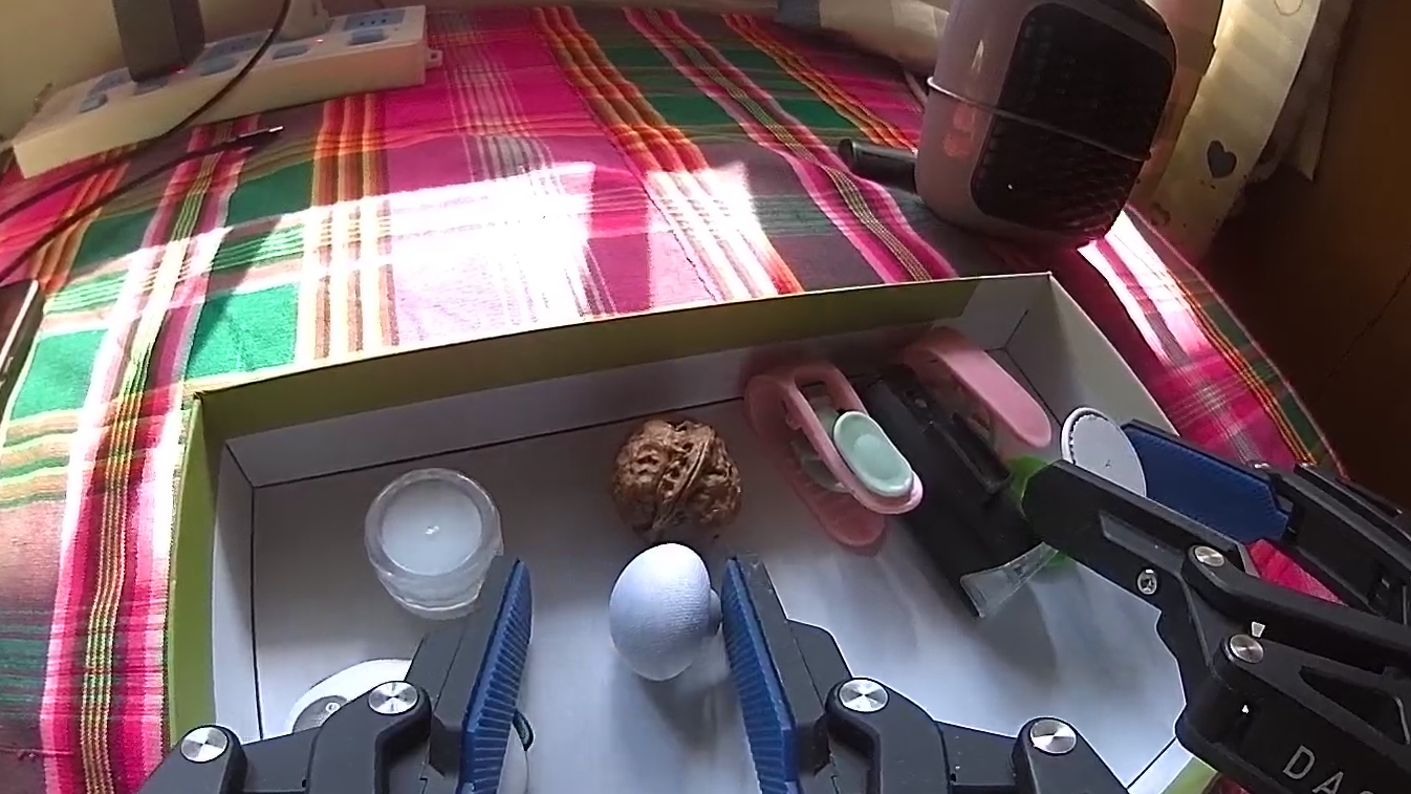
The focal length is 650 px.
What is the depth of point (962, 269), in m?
0.230
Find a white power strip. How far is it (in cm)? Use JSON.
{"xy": [339, 65], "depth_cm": 26.4}
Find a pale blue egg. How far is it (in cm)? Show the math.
Pixel: (663, 612)
Endpoints: (610, 631), (716, 593)
Size in the image = sqrt((716 - 610)**2 + (631 - 593)**2) = 113 px
Actual size ~ 2.0 cm
Distance from the camera = focal length * actual size / size in the image = 650 * 2.0 / 113 = 11.5 cm
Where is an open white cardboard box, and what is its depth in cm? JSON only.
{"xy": [1024, 316], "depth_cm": 18.5}
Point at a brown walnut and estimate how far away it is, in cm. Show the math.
Pixel: (678, 475)
Endpoints: (611, 489), (734, 463)
Size in the image = sqrt((734 - 611)**2 + (489 - 463)**2) = 126 px
Actual size ~ 2.6 cm
Distance from the camera = focal length * actual size / size in the image = 650 * 2.6 / 126 = 13.4 cm
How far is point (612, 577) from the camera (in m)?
0.135
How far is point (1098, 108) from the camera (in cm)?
18.9
